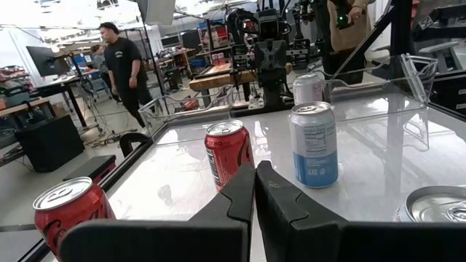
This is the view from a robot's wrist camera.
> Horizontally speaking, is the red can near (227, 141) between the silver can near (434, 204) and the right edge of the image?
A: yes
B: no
B
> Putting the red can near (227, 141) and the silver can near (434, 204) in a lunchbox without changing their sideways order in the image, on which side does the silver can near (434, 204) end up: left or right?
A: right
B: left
A
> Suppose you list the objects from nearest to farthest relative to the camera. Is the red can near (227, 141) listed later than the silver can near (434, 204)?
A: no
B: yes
B
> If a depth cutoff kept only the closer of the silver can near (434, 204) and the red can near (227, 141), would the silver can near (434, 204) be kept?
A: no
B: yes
B
